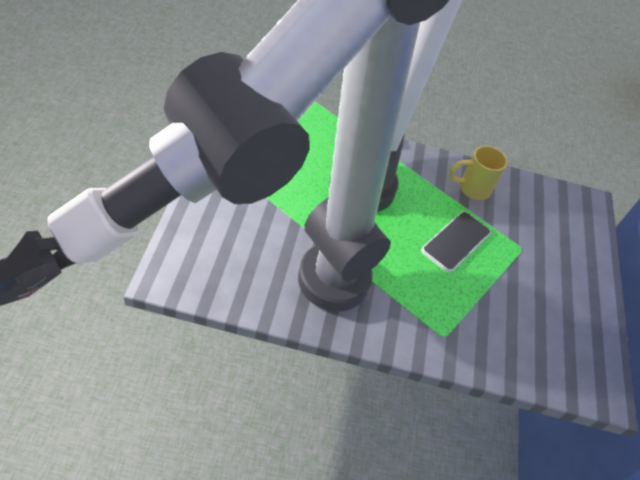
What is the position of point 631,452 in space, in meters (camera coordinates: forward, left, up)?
(1.142, -0.552, -0.377)

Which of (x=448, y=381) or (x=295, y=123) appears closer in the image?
(x=295, y=123)

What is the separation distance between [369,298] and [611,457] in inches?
22.20

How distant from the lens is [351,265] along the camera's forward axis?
963 millimetres

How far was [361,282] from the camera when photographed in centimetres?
106.8

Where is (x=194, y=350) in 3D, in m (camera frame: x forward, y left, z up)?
(1.698, 0.331, -0.291)

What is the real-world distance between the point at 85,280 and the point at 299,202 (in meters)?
0.86

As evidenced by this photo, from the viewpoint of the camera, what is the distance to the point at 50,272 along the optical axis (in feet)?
2.10

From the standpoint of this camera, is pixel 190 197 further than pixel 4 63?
No

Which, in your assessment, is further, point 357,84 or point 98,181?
point 98,181

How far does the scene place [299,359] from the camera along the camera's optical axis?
1.73m

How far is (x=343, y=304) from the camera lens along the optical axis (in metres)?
1.05

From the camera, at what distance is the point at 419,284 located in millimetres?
1127

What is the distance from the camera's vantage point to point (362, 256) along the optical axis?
37.89 inches

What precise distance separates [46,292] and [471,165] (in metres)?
1.18

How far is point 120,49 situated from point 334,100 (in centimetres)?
81.2

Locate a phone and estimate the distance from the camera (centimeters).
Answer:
(456, 241), 118.9 centimeters

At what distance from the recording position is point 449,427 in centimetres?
167.6
